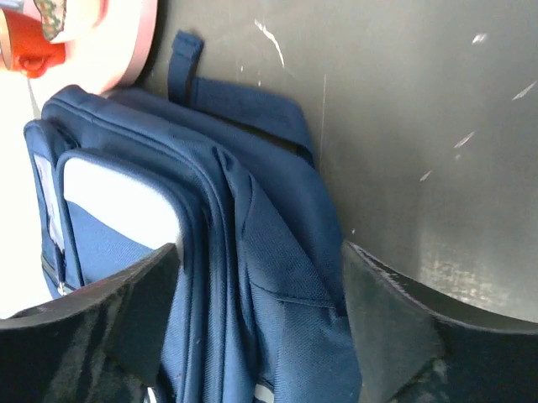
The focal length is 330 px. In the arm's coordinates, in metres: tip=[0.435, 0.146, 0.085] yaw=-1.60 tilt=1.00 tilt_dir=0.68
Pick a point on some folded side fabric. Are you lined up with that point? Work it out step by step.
Folded side fabric: pixel (286, 278)
Going straight down, the gripper lands at: (260, 248)
Offset right in the picture ≈ 0.017 m
Offset up in the picture ≈ -0.008 m
Picture right, in the arm's axes = (cos(yaw), sin(yaw)) = (cos(-1.60), sin(-1.60)) = (-0.029, -1.000)
Picture up, in the arm's axes = (-sin(yaw), cos(yaw)) = (1.000, -0.029)
Move = offset right * picture right + offset up * picture up = 0.017 * (-0.029, -1.000) + (-0.008) * (1.000, -0.029) = (-0.008, -0.017) m
Target = tip + move = (0.435, 0.146) + (-0.008, -0.017) = (0.427, 0.129) m
Length of the move = sqrt((-0.008)^2 + (-0.017)^2) = 0.019 m
Lined up (within 0.02 m)? 0.019 < 0.02, so yes
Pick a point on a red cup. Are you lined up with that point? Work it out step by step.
Red cup: pixel (25, 46)
Going straight down, the gripper lands at: (260, 248)
Offset right in the picture ≈ -0.354 m
Offset up in the picture ≈ 0.150 m
Picture right, in the arm's axes = (cos(yaw), sin(yaw)) = (cos(-1.60), sin(-1.60)) = (-0.029, -1.000)
Picture up, in the arm's axes = (-sin(yaw), cos(yaw)) = (1.000, -0.029)
Move = offset right * picture right + offset up * picture up = -0.354 * (-0.029, -1.000) + 0.150 * (1.000, -0.029) = (0.160, 0.350) m
Target = tip + move = (0.435, 0.146) + (0.160, 0.350) = (0.595, 0.496) m
Length of the move = sqrt(0.160^2 + 0.350^2) = 0.385 m
Lined up (within 0.02 m)? 0.385 >= 0.02, so no
